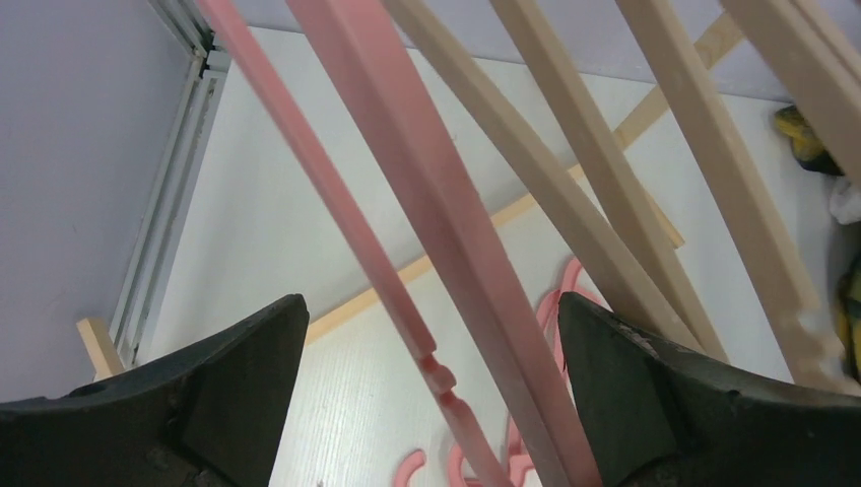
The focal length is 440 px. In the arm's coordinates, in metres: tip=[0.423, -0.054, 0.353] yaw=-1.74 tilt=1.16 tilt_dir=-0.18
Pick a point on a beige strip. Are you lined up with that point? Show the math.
Beige strip: pixel (722, 38)
Going straight down, the gripper lands at: (426, 347)
Offset right in the image: about 0.225 m
Offset up in the image: about 0.220 m
Image right, in the arm's axes = (cos(yaw), sin(yaw)) = (cos(-1.74), sin(-1.74)) = (-0.168, -0.986)
Image up, in the arm's axes = (-sin(yaw), cos(yaw)) = (0.986, -0.168)
Move = offset right * image right + offset up * image up = 0.225 * (-0.168, -0.986) + 0.220 * (0.986, -0.168) = (0.179, -0.259) m
Goal = tip + move = (0.423, -0.054) + (0.179, -0.259) = (0.602, -0.313) m
Length of the move = sqrt(0.179^2 + (-0.259)^2) = 0.315 m
Lined up (within 0.02 m)? 0.315 >= 0.02, so no
